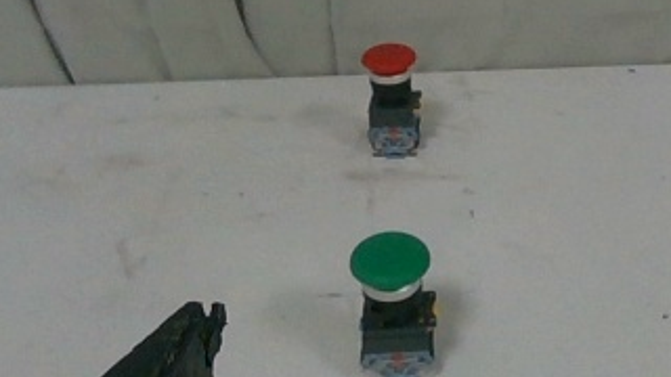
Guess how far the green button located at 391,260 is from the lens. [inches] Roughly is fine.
16 inches
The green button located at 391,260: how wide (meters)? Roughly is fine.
0.04 meters
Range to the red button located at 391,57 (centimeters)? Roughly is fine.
58 centimeters
